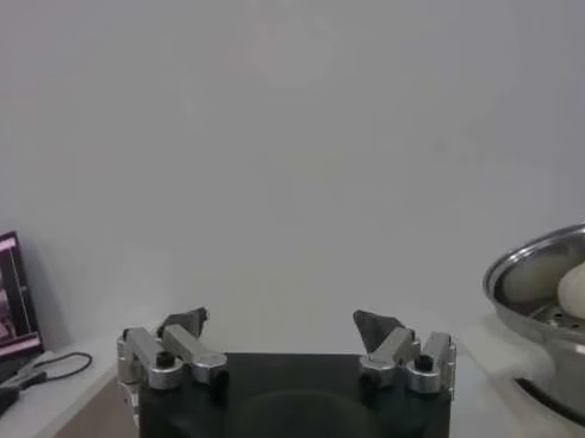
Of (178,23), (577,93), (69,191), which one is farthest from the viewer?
(69,191)

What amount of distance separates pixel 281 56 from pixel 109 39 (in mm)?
327

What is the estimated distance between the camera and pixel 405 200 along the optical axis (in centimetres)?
65.5

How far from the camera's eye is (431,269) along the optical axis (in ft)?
2.178

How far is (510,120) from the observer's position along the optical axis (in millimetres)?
616

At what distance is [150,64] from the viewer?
69.2cm

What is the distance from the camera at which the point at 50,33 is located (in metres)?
0.713

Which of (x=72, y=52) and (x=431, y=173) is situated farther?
(x=72, y=52)

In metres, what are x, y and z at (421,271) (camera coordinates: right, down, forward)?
(0.213, 0.088, 0.667)

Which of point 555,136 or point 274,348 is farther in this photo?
point 274,348

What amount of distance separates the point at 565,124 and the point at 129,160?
0.719 meters

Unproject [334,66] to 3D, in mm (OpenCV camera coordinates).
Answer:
(67, -251, 648)

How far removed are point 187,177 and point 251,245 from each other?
0.170 m

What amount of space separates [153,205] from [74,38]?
1.139ft

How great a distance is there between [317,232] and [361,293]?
0.129 m

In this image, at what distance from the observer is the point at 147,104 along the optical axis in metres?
0.699

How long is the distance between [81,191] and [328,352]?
55.5 centimetres

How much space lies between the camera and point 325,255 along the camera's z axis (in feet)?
2.246

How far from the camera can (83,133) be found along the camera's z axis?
28.34 inches

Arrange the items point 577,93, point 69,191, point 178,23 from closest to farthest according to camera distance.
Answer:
point 577,93, point 178,23, point 69,191

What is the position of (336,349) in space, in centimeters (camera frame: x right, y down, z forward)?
(7.7, 23.1, 70.0)

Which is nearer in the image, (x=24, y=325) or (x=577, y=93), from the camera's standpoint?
(x=577, y=93)

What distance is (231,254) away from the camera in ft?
2.318
